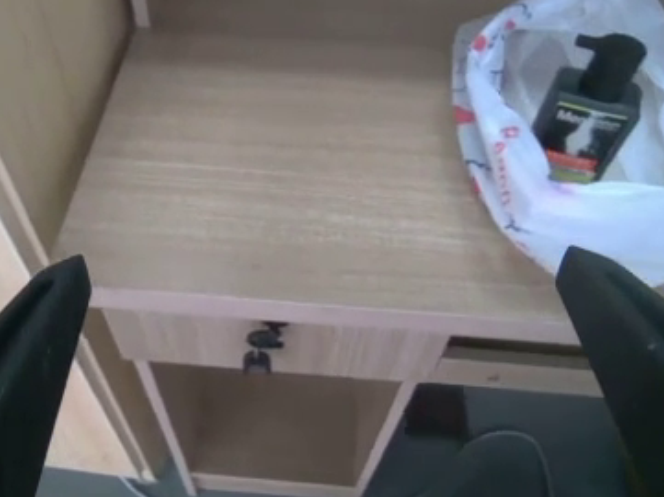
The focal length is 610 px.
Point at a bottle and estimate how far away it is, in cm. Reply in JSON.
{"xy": [589, 111], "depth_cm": 43.6}
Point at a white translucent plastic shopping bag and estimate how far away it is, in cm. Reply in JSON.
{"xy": [639, 214], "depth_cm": 40.0}
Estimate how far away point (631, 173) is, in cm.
52.5
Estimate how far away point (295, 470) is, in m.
0.97
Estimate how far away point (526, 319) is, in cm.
44.5
